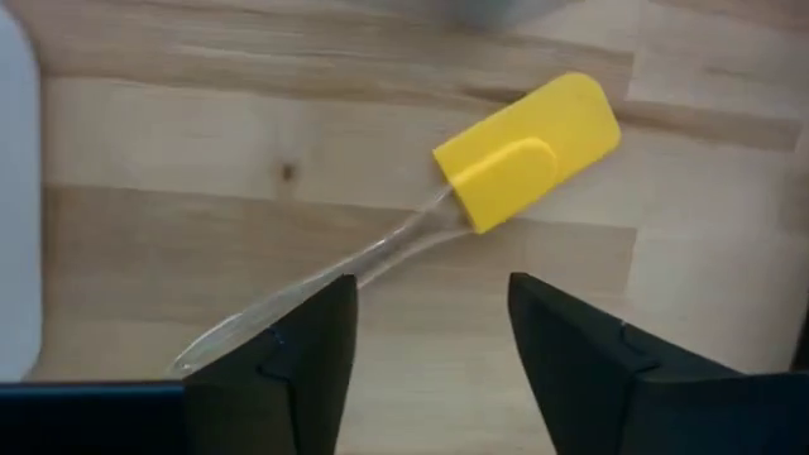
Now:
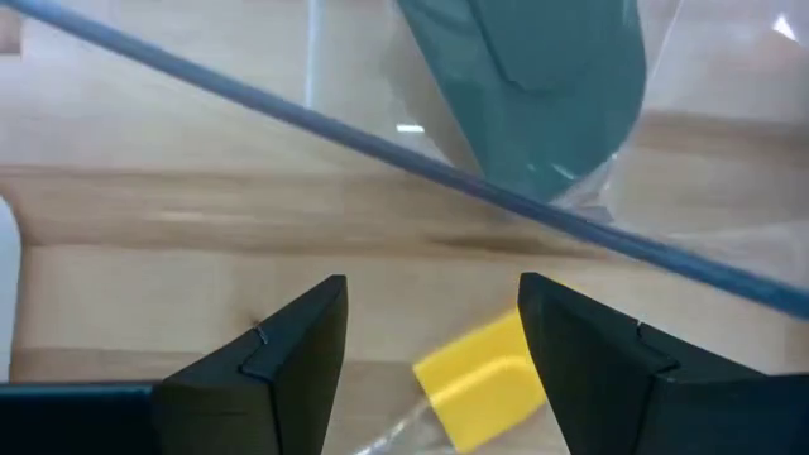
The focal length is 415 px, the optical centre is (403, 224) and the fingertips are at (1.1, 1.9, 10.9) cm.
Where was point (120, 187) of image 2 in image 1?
[143, 16]
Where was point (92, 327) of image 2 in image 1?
[121, 167]
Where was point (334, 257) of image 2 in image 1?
[371, 104]
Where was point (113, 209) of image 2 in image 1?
[136, 40]
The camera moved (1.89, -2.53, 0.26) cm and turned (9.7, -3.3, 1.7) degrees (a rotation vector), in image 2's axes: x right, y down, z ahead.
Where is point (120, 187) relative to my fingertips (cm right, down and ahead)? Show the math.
Match in image 1: (143, 16)
Lens distortion: small
Without the rotation = (143, 16) rotated by (-9.7, 3.3, -1.7) degrees = (186, 109)
Shift in y = 109 - 187 = -78 px
Pixels from centre = 109 - 224 = -115 px
Depth = (focal length · move down - pixels from centre · move ahead) / shift = (415 · (-2.53) - (-115) · 0.26) / (-78) = (-1049.95 - (-29.9)) / (-78) = -1020.05 / (-78) = 13.1 cm
Right of the camera = (x - centre x) · depth / focal length = (120 - 403) · 13.1 / 415 = -8.9 cm
Down from the camera = (y - centre y) · depth / focal length = (187 - 224) · 13.1 / 415 = -1.2 cm
From the fingertips = (right, down, depth) - fingertips = (-8.9, -1.2, 13.1) - (1.1, 1.9, 10.9) = (-10.0, -3.1, 2.2) cm
Between the fingers? no
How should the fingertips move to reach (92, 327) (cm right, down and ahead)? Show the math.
Match in image 1: (121, 167)
Lens distortion: small
Without the rotation = (121, 167) rotated by (-9.7, 3.3, -1.7) degrees = (156, 246)
Shift in y = 246 - 327 = -81 px
Pixels from centre = 246 - 224 = 22 px
Depth = (focal length · move down - pixels from centre · move ahead) / shift = (415 · (-2.53) - 22 · 0.26) / (-81) = (-1049.95 - 5.72) / (-81) = -1055.67 / (-81) = 13.0 cm
Right of the camera = (x - centre x) · depth / focal length = (92 - 403) · 13.0 / 415 = -9.7 cm
Down from the camera = (y - centre y) · depth / focal length = (327 - 224) · 13.0 / 415 = 3.2 cm
From the fingertips = (right, down, depth) - fingertips = (-9.7, 3.2, 13.0) - (1.1, 1.9, 10.9) = (-10.8, 1.3, 2.1) cm
Between the fingers? no
